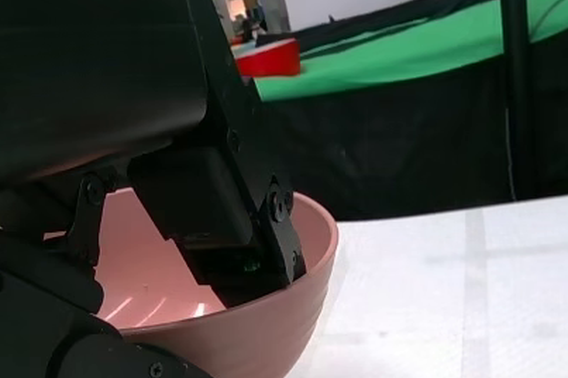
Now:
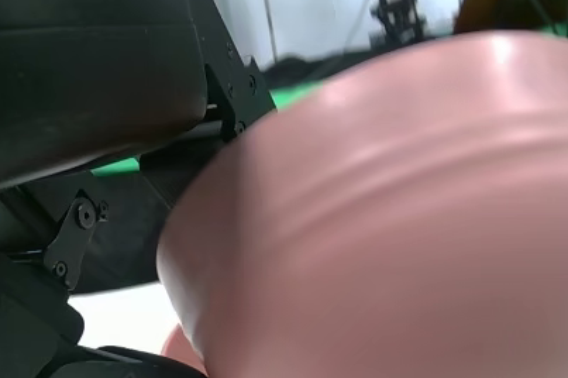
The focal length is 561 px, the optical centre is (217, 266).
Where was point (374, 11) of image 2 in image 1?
out of view
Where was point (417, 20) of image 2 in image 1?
out of view
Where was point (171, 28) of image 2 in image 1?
on the gripper
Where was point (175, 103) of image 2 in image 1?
on the gripper
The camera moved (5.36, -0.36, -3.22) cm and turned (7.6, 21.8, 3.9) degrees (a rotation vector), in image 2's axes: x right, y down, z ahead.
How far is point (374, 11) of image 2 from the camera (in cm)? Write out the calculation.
Same point in image 1: out of view, so can't triangulate
Depth by eye ≈ 114.0 cm
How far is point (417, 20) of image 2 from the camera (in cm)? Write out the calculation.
Same point in image 1: out of view, so can't triangulate
Depth by eye ≈ 116.2 cm
